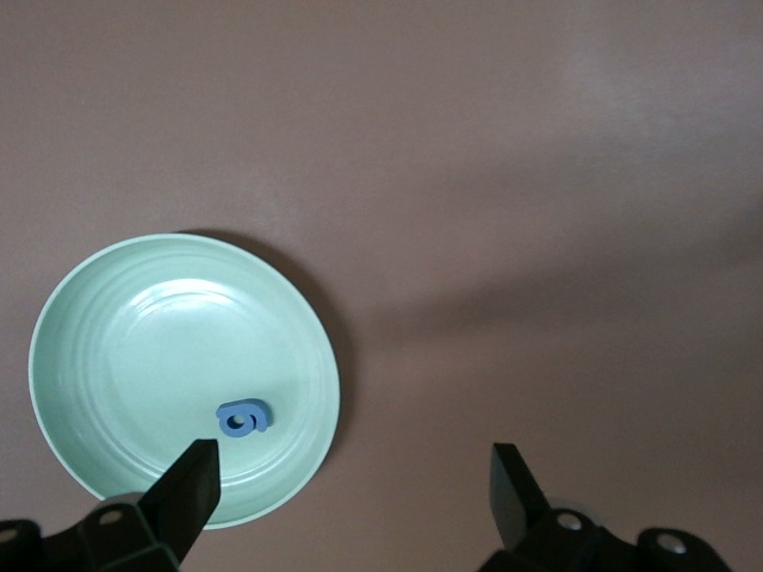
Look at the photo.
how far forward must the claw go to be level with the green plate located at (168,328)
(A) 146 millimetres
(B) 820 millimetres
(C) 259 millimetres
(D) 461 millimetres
(A) 146 millimetres
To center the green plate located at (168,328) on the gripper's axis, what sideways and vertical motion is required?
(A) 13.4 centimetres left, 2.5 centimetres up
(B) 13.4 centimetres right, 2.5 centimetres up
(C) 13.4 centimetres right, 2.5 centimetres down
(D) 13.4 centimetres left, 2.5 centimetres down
(A) 13.4 centimetres left, 2.5 centimetres up
